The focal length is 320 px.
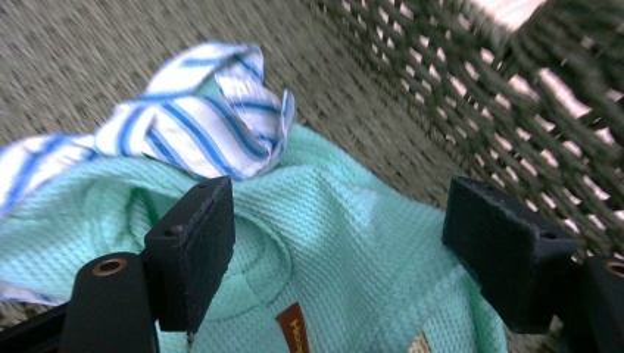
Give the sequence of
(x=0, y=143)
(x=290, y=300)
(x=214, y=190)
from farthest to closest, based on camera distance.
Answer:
(x=0, y=143)
(x=290, y=300)
(x=214, y=190)

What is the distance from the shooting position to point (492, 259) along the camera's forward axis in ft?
0.26

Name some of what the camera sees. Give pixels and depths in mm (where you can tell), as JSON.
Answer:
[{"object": "mint waffle-weave cloth", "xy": [346, 243]}, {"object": "blue-striped cloth", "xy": [192, 116], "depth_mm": 129}]

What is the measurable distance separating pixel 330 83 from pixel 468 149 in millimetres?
75

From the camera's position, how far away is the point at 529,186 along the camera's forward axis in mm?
130

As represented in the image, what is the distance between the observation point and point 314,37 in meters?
0.17

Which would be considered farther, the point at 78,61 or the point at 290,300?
the point at 78,61

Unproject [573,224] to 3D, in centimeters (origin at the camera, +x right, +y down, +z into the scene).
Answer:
(10.1, 1.9, 12.3)

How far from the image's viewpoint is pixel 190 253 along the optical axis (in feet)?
0.23

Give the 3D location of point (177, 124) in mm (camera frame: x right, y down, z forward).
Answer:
(-55, -21, 129)

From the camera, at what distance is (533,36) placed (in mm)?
87

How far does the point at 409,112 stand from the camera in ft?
0.54

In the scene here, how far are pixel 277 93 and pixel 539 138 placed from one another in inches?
4.53

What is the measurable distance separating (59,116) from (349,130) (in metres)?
0.15

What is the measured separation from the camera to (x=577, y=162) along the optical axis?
10.3 centimetres

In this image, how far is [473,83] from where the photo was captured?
0.12 meters

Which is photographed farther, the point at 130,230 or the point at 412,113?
the point at 412,113

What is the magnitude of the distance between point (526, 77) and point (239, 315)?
12.2 cm
